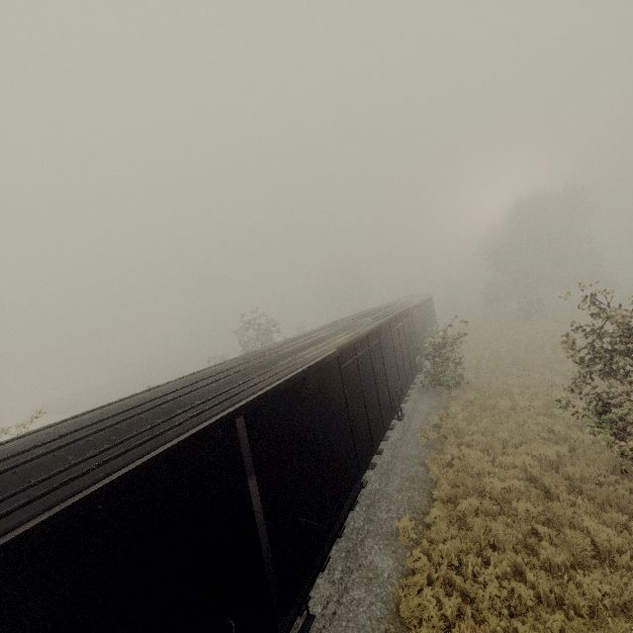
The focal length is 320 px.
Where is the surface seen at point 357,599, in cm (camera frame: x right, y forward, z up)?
(85, 655, -586)

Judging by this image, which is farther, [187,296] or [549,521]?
[187,296]

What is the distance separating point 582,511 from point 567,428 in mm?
5001

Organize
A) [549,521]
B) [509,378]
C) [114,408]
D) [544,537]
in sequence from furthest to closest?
[509,378] > [549,521] > [544,537] > [114,408]

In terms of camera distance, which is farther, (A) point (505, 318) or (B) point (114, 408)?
(A) point (505, 318)

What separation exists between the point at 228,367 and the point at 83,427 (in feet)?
9.61

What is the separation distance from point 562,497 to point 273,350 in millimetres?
8734

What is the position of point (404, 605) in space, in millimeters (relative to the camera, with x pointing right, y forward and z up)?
(1731, 6258, -5720)

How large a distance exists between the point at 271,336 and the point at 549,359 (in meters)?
19.6

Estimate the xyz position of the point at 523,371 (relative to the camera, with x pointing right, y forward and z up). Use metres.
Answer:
(12.93, 19.75, -3.43)

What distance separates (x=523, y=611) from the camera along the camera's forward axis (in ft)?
20.2

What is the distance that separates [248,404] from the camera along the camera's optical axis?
15.7 ft

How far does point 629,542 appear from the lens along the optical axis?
7.07m

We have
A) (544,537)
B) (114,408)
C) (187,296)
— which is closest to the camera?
(114,408)

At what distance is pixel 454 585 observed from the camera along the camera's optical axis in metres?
7.03

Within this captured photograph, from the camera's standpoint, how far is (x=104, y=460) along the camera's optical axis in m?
3.24

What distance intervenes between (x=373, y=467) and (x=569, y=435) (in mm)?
7058

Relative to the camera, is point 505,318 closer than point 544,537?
No

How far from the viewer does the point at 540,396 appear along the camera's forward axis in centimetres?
1461

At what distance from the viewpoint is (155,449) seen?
351 centimetres

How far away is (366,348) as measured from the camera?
34.2 ft

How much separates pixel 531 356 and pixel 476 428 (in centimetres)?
1185
